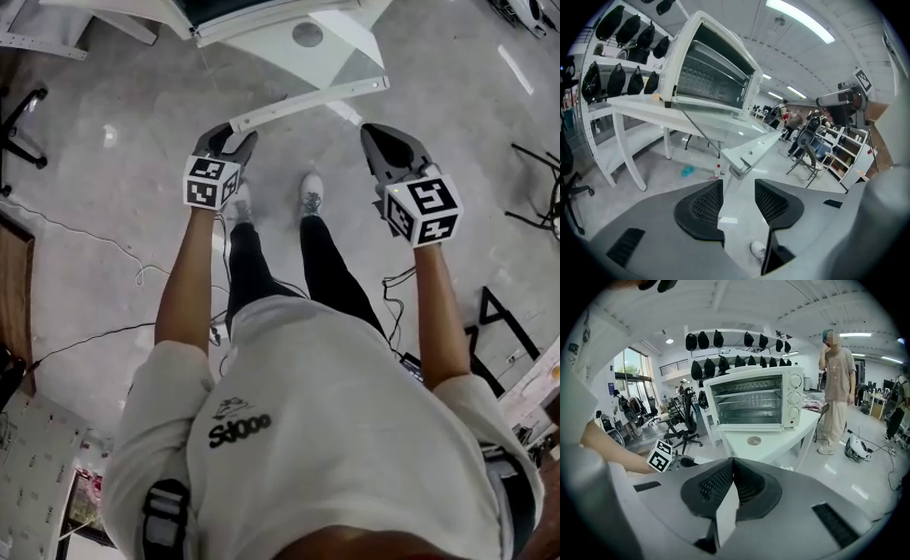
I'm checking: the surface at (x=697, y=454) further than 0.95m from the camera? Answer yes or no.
yes
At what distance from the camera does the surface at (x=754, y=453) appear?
0.271m
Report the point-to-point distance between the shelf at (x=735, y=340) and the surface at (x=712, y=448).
2.171m
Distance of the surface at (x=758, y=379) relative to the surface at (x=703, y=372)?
0.955m
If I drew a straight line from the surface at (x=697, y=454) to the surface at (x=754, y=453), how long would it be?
1.498m
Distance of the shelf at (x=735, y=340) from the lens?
1.277m
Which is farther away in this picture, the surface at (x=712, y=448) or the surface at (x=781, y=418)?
the surface at (x=712, y=448)
